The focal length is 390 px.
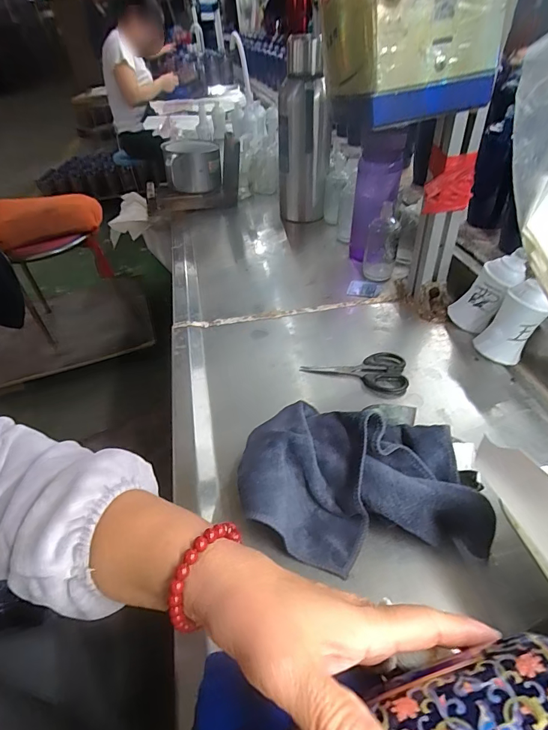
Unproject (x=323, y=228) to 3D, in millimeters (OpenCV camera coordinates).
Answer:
(110, -304, 877)

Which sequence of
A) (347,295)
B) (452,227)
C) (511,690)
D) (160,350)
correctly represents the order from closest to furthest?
(511,690) < (452,227) < (347,295) < (160,350)

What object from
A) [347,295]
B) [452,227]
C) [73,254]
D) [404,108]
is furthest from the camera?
[73,254]

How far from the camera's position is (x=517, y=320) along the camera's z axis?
49.8cm

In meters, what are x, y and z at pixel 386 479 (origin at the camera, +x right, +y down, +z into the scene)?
(0.097, 0.099, 0.339)

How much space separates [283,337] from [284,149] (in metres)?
0.499

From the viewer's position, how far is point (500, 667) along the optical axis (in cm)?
17.2

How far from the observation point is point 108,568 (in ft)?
0.761

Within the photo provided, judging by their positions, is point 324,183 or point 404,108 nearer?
point 404,108

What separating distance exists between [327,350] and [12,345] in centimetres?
156.0

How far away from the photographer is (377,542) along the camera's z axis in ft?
1.128

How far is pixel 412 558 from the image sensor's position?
337 mm

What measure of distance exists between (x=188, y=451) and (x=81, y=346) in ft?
4.588

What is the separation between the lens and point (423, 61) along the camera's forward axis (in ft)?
1.241

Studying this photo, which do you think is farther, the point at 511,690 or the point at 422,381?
the point at 422,381

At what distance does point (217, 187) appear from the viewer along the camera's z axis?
0.986 meters

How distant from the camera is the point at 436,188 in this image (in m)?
0.509

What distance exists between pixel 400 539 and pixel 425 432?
4.19 inches

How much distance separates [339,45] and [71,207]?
4.215 feet

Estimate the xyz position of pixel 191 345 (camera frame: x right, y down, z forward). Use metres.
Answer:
(-0.116, -0.027, 0.554)

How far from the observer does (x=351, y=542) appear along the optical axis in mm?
344

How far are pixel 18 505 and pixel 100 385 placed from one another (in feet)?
4.904

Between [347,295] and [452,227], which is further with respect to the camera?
[347,295]
